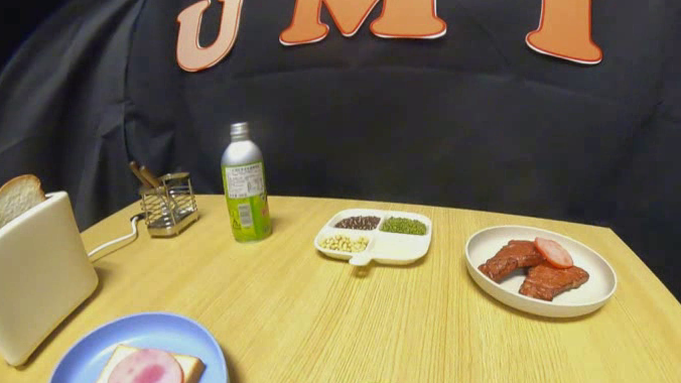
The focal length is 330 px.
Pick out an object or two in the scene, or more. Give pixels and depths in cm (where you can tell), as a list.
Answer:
- wooden table (388, 328): 28.5 cm
- toaster (25, 277)

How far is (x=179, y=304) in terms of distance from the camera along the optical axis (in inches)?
13.40

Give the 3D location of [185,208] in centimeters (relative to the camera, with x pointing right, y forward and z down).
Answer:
(-30.3, 59.8, 1.8)

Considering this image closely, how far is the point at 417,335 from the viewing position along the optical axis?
27.2 centimetres

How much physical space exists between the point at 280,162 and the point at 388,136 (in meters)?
0.28

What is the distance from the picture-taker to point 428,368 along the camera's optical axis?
0.23 metres

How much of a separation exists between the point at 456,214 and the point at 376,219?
0.17m

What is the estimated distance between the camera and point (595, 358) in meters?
0.20

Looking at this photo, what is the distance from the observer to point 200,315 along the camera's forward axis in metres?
0.32

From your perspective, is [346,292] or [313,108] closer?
[346,292]

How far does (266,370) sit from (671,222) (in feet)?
2.69

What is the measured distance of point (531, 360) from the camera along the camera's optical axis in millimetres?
216

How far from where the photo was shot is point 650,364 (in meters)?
0.17

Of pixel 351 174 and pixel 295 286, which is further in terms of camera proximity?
pixel 351 174

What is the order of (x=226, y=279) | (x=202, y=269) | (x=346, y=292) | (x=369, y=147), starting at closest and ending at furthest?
(x=346, y=292), (x=226, y=279), (x=202, y=269), (x=369, y=147)

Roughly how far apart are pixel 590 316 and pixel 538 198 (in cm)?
40.3

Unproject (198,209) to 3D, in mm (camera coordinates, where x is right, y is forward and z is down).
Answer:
(-322, 705, 27)

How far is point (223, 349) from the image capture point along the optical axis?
26.6cm
